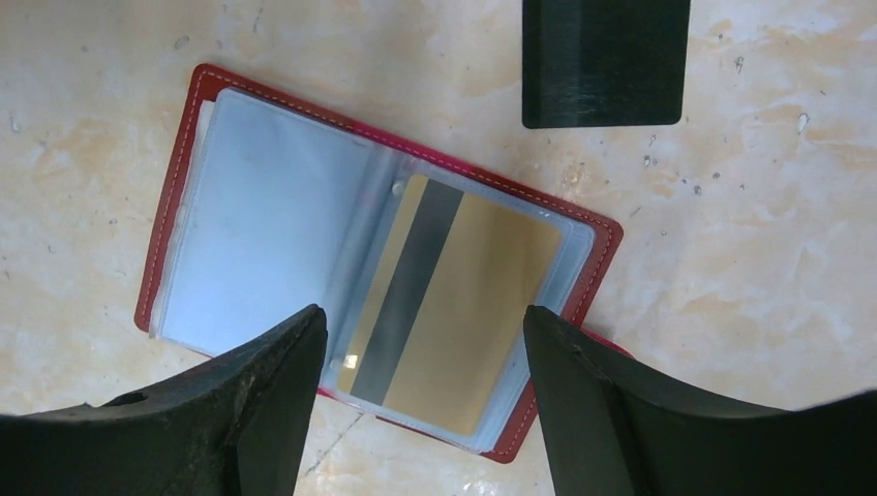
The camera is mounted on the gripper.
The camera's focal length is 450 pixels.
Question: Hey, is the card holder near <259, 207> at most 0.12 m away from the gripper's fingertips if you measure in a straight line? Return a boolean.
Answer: true

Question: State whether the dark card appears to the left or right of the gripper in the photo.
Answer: right

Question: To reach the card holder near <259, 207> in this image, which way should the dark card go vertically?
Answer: down

